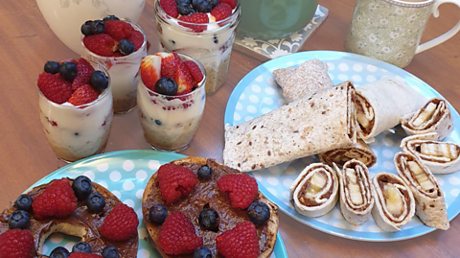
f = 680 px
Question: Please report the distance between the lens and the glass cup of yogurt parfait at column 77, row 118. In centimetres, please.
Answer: 52.2 centimetres

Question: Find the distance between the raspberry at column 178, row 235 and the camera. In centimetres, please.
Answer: 48.6 centimetres

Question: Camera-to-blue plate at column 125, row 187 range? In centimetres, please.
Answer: 55.6 centimetres

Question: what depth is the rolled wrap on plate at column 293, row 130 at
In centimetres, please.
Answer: 58.6 centimetres

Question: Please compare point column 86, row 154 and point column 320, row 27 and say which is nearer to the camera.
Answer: point column 86, row 154

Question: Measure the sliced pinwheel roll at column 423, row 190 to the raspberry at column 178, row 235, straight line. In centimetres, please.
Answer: 21.7 centimetres

